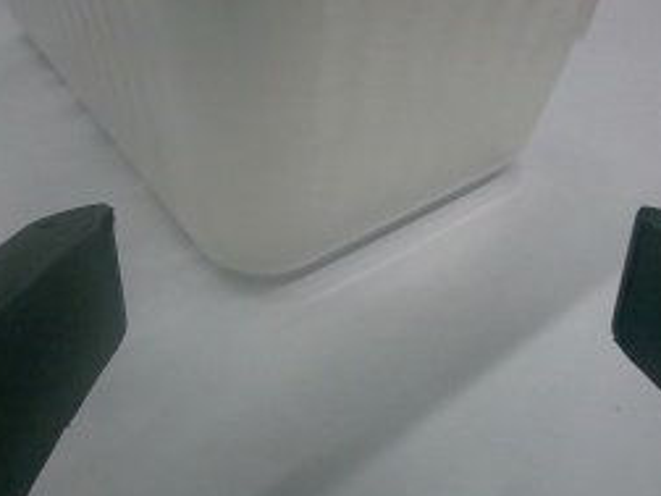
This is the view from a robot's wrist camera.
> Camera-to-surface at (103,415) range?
Approx. 133 mm
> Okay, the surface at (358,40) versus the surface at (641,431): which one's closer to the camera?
The surface at (358,40)
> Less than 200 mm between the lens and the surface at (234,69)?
Yes
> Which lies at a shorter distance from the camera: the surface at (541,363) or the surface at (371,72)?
The surface at (371,72)
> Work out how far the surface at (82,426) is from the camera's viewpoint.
Approx. 131 mm
